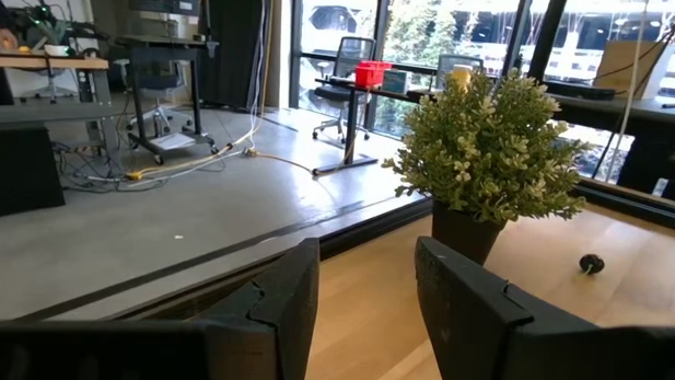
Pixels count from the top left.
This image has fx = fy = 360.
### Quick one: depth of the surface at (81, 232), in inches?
Approximately 66.0 in.

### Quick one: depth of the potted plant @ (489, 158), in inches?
Approximately 12.3 in.

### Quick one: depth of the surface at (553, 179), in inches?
Approximately 12.3 in.

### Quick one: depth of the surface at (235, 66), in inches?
Approximately 136.9 in.

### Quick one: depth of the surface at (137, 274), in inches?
Approximately 57.0 in.

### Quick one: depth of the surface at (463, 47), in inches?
Approximately 117.6 in.

